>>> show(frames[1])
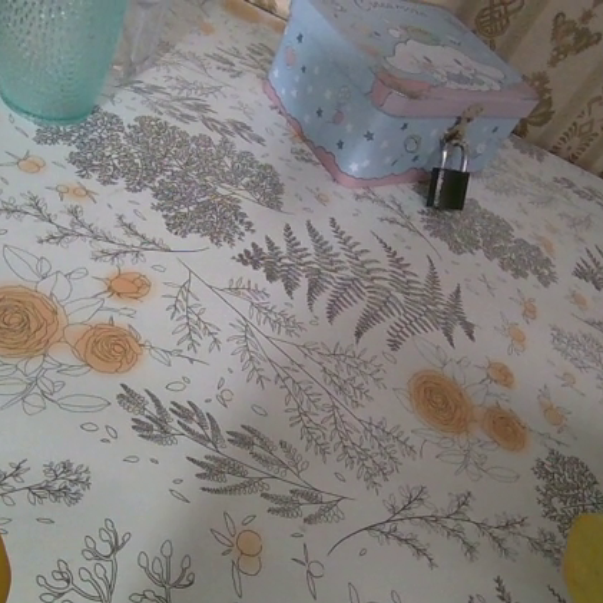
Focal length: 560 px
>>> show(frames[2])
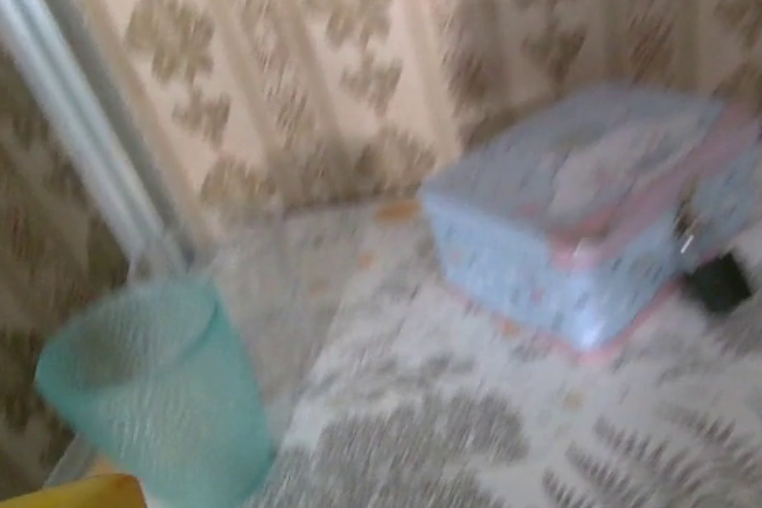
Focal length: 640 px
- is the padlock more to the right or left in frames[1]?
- right
